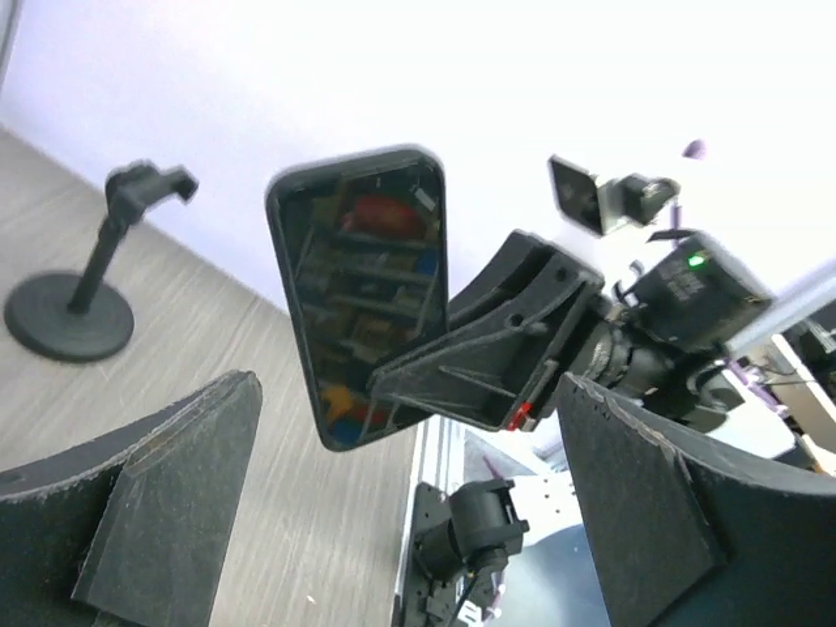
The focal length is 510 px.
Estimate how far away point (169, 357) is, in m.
0.570
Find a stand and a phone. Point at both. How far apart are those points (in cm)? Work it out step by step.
Stand: pixel (68, 316), depth: about 50.5 cm
Phone: pixel (358, 221), depth: about 21.2 cm
Offset across the image: about 32.7 cm
Depth offset = 50.5 - 21.2 = 29.3 cm
Straight-line distance = sqrt(offset across the image^2 + depth offset^2) = sqrt(32.7^2 + 29.3^2) = 43.9 cm
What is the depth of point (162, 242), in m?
0.676
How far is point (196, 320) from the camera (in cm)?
63.0
